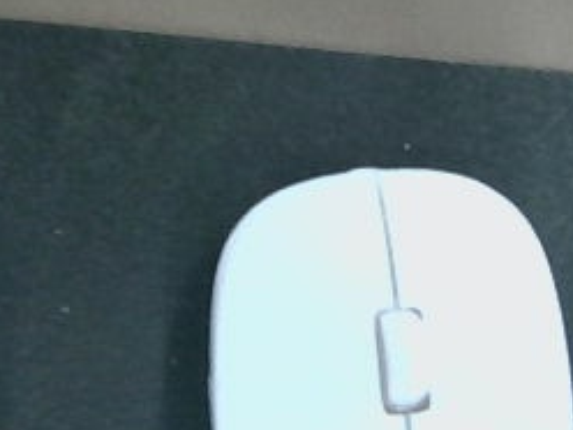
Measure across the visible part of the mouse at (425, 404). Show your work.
Physical span ≈ 5.3 cm
Endpoints: (211, 404), (571, 404)
Apparent span = 571 - 211 = 360 px
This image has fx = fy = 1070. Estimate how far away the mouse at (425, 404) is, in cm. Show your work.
Depth = focal length × physical span / apparent span = 1070 × 5.3 / 360 = 15.8 cm
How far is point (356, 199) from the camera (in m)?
0.161
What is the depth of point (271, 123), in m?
0.175
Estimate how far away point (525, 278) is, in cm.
16.4
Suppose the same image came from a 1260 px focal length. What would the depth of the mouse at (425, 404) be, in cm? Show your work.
Depth = focal length × physical span / apparent span = 1260 × 5.3 / 360 = 18.6 cm
